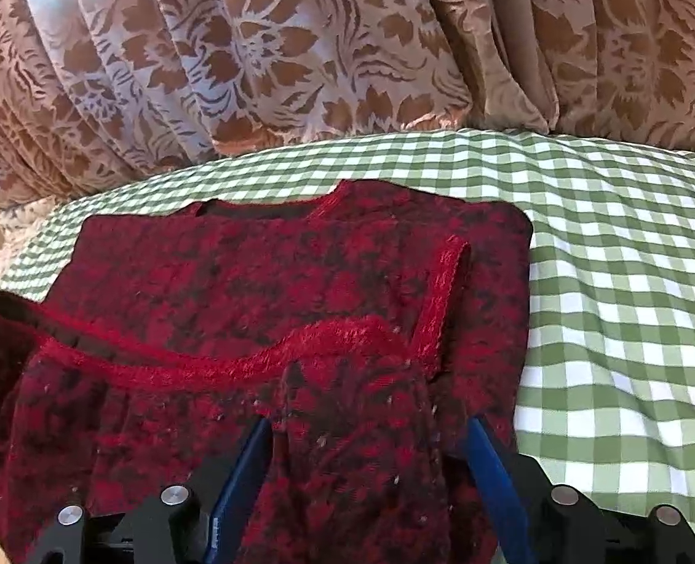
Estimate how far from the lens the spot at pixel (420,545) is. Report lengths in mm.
Around 96 mm.
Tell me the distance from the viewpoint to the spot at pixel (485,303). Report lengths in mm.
Around 181 mm.
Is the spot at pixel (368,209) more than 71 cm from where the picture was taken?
No.
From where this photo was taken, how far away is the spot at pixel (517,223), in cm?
Roughly 21.1 cm from the viewpoint.
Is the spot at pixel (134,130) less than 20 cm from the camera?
No.
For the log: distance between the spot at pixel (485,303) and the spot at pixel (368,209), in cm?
Approximately 13.4 cm.
